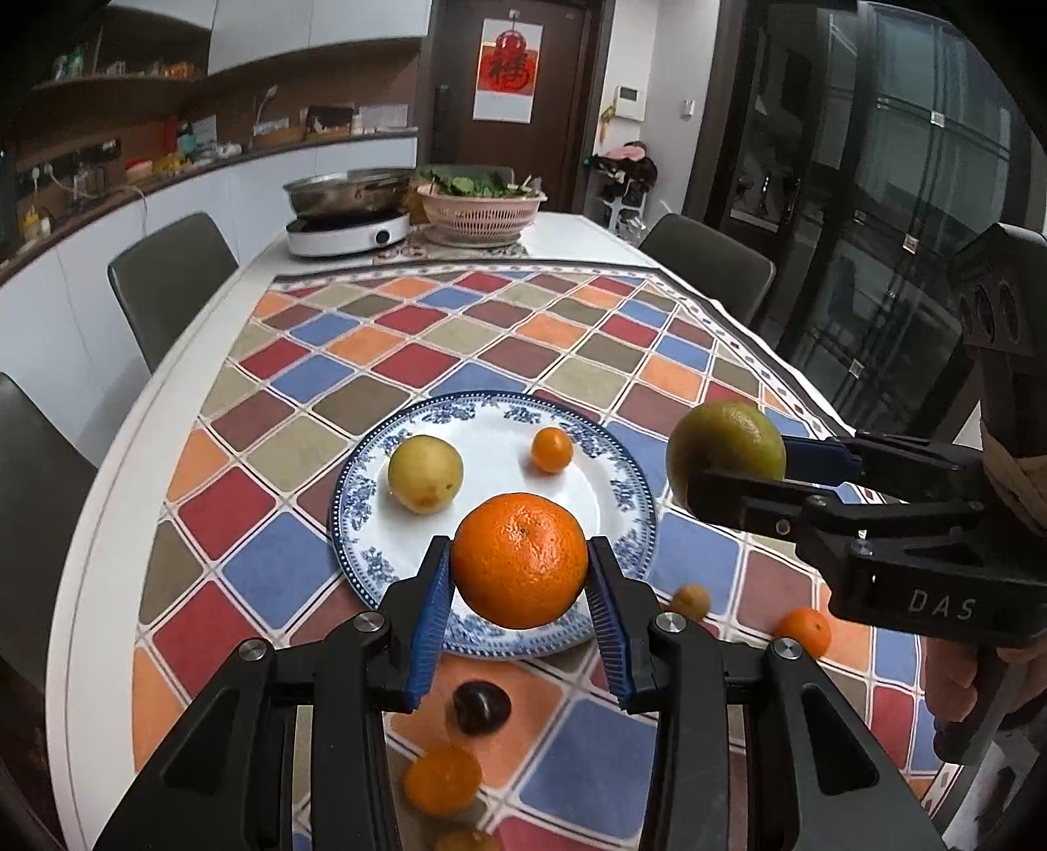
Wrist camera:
Query: Someone behind the camera is looking at the citrus. Which way should they turn their head to see the pale yellow fruit @ (426, 473), right or left?
Result: left
Query: To help someone find the dark plum, should I tell them to look left of the citrus in the image?
Result: yes
Query: If someone blew on the small brown fruit @ (691, 601) from the side facing away from the middle of the photo, which way would it drift in the image, right or left?
Result: left
Query: Is it wrong to say that the pale yellow fruit @ (426, 473) sits right of the small brown fruit @ (691, 601) from the camera's point of view?
Result: yes
Query: Pushing the pan @ (347, 196) leftward: does that bring it nearer the image centre?
Result: no
Query: Taking image rows numbered from the bottom, is the row of the citrus minus the row of the dark plum positive or negative?
Result: positive
